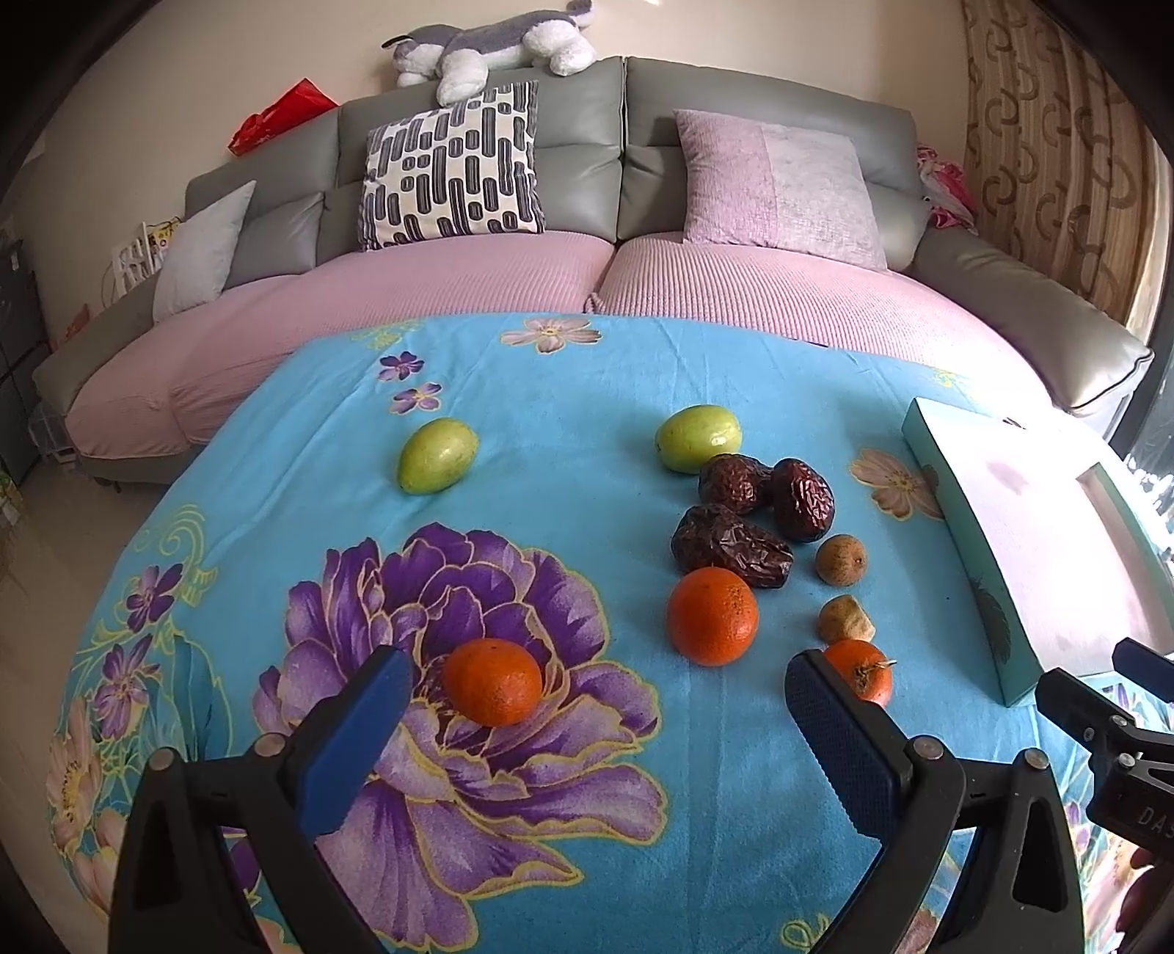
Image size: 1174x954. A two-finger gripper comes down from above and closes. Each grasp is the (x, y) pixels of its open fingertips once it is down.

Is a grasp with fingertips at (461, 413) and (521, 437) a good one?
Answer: No

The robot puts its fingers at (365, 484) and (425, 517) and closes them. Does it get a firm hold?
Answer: No

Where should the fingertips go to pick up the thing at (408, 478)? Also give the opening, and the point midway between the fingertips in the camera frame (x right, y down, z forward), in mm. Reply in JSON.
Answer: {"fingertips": [[393, 456], [494, 465]], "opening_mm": 67, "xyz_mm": [-88, -33, 248]}

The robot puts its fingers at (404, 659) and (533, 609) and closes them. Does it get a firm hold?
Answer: No

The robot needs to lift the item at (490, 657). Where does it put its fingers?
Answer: [[427, 718], [561, 655]]

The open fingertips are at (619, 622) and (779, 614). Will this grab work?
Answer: Yes

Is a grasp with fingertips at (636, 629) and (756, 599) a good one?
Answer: Yes

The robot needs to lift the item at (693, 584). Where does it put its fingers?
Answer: [[641, 602], [771, 655]]

